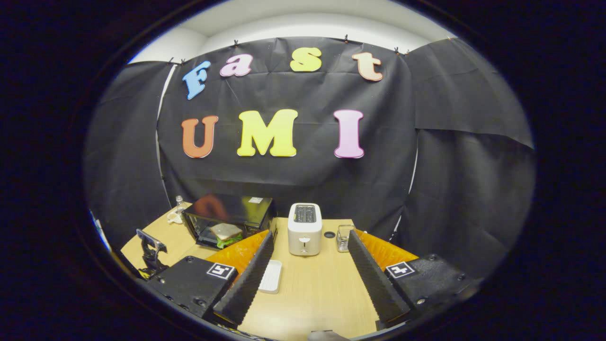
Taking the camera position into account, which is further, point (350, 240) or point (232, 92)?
point (232, 92)

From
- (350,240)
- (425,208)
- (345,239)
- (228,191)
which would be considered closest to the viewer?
(350,240)

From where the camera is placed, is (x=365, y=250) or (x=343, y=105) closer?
(x=365, y=250)

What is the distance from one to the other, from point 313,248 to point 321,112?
765 mm

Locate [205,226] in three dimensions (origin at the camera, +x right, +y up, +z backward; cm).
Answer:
(-44.9, -27.0, -54.4)

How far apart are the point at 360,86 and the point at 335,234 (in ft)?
3.094

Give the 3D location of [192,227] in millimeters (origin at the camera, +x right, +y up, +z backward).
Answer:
(-463, -249, -461)

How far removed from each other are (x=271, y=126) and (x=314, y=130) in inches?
9.79

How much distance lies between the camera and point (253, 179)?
34.49 inches

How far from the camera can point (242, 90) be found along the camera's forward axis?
761 mm

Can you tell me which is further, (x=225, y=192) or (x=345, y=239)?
(x=225, y=192)

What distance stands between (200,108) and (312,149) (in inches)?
33.54

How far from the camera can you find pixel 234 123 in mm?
817

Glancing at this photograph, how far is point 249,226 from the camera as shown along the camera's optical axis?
1.408ft

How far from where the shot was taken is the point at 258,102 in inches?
31.07

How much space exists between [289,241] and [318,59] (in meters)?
1.132

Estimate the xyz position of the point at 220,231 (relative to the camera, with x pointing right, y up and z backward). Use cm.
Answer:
(-36.5, -28.3, -54.1)

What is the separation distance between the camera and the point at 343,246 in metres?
0.525

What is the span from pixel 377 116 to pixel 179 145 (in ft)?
4.474

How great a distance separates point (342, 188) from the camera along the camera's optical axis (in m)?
0.857

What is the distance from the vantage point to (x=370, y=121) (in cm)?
76.2

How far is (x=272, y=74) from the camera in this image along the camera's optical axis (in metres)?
0.733

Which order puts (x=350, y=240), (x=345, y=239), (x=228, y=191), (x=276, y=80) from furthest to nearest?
(x=228, y=191) → (x=276, y=80) → (x=345, y=239) → (x=350, y=240)
